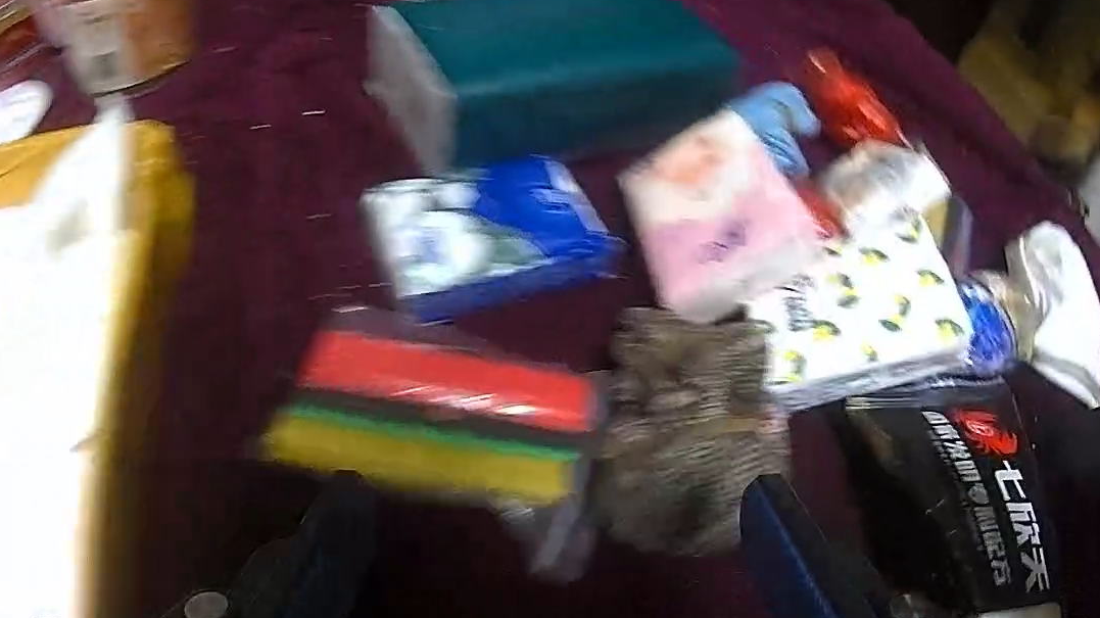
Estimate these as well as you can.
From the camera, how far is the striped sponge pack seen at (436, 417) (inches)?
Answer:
7 inches
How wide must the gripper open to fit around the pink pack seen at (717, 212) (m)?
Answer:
0.06 meters
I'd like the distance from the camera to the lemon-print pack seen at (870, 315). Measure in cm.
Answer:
18 centimeters
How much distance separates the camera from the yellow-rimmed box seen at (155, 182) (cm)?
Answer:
18 centimeters
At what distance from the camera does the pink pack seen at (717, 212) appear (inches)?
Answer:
8 inches
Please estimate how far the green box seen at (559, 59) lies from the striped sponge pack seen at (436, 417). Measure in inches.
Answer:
6 inches
